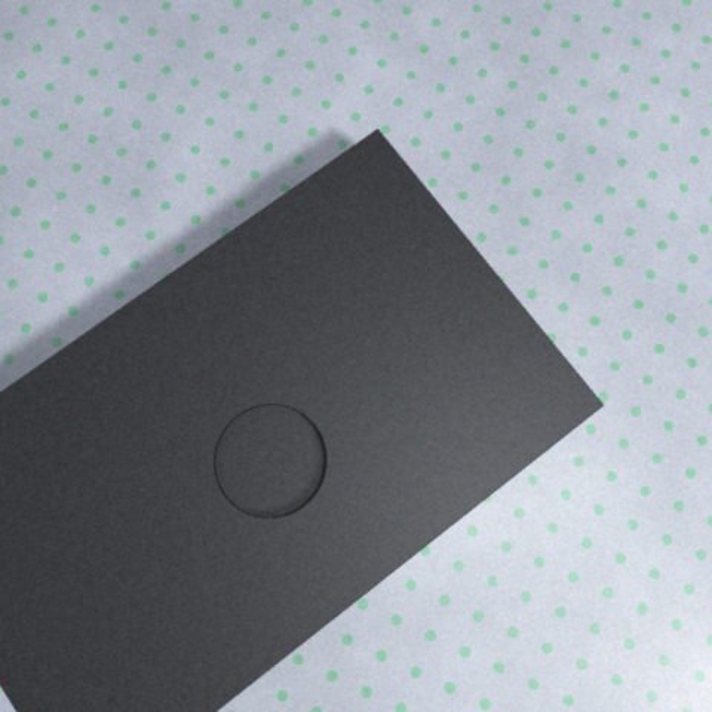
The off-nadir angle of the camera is 10°.
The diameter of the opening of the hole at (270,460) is 3.8 centimeters.
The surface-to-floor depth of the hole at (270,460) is 0.5 centimeters.
